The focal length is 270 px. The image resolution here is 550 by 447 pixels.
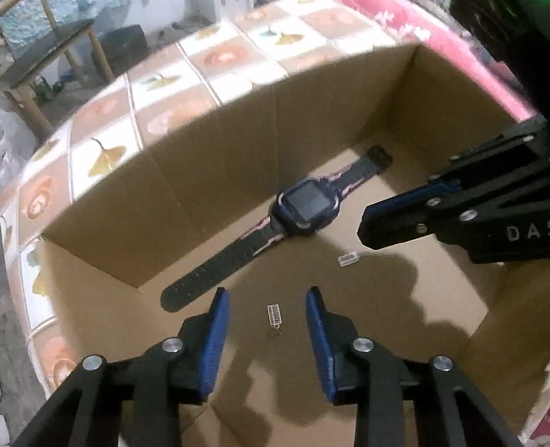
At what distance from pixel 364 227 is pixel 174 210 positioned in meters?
0.111

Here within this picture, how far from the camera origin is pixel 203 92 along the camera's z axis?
0.291 m

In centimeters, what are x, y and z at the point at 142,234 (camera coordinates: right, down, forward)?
(-8.1, 0.7, 15.3)

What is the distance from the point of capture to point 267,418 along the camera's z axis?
15.8 cm

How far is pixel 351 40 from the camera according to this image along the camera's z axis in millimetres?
327

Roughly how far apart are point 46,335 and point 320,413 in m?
0.250

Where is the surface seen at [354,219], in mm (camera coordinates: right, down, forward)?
(67, -3, 221)

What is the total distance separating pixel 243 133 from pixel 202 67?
0.252 meters

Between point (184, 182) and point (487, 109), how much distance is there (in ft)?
0.769

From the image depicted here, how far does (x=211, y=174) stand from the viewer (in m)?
0.156

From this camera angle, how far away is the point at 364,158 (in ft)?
0.797

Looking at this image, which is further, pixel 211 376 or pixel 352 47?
pixel 352 47

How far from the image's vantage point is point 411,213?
117mm

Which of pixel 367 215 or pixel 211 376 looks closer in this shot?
pixel 211 376

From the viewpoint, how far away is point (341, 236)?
0.707ft

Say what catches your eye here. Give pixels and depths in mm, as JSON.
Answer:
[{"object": "open box", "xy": [222, 133], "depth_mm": 137}]

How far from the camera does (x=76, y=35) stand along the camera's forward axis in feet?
1.959

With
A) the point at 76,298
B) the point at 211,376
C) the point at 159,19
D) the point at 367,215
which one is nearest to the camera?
the point at 211,376
